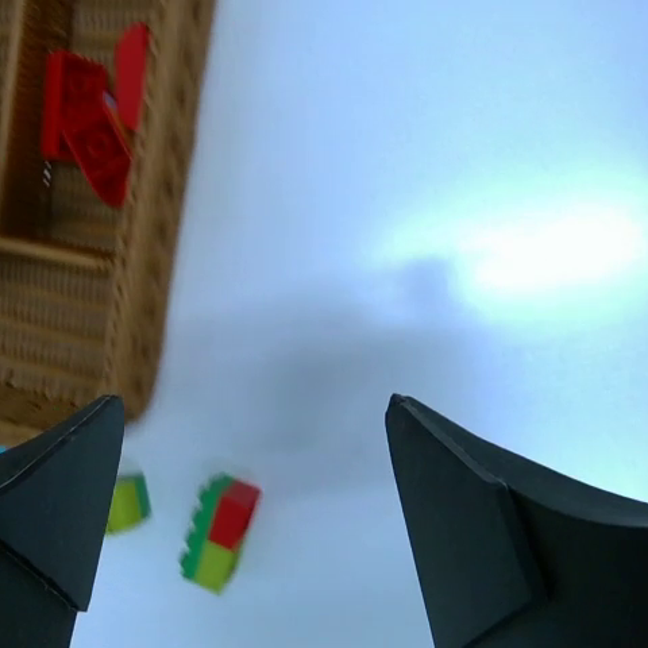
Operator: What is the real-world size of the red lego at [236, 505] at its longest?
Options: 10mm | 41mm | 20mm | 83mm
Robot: 41mm
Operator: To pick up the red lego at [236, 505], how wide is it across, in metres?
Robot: 0.022m.
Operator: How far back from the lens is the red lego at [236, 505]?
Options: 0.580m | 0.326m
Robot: 0.326m
